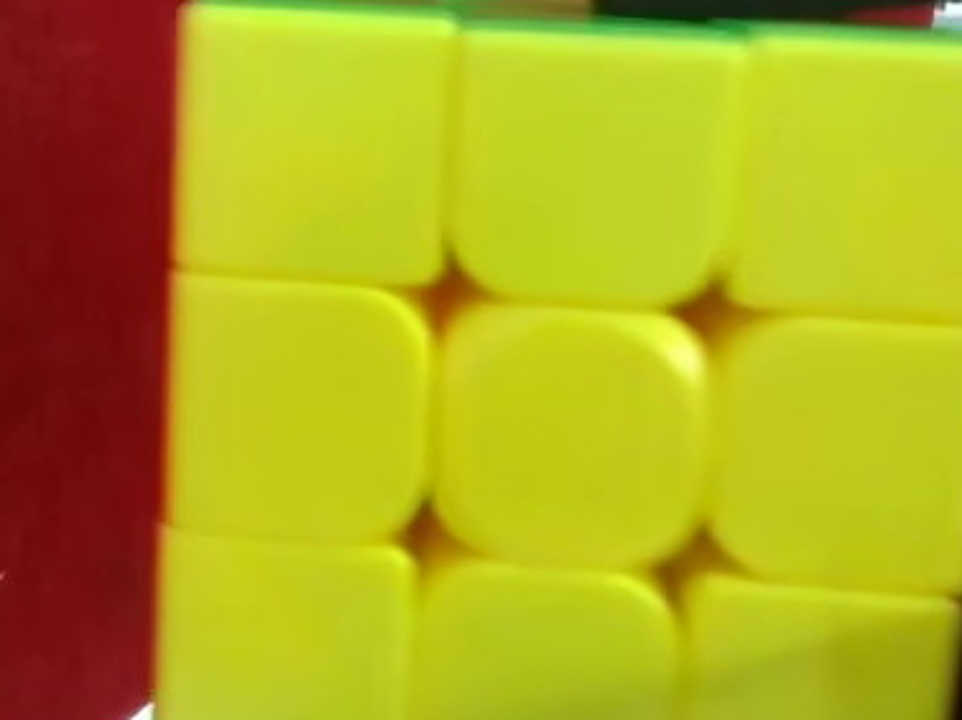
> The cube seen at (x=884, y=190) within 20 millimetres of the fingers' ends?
no
